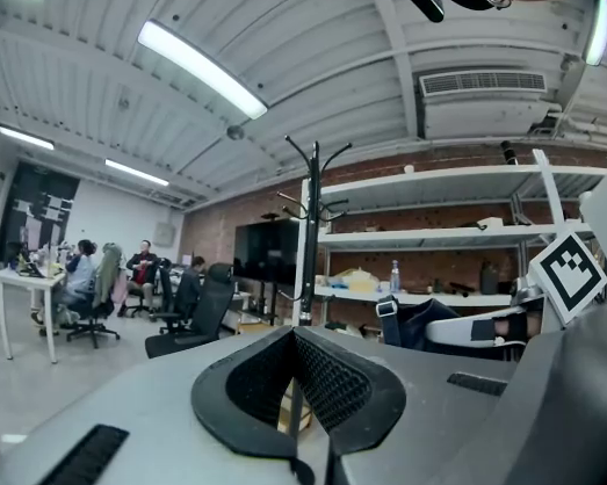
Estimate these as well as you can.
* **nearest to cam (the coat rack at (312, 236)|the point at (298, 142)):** the coat rack at (312, 236)
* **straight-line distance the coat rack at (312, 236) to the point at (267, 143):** 2.18 m
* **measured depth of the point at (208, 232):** 3.46 m
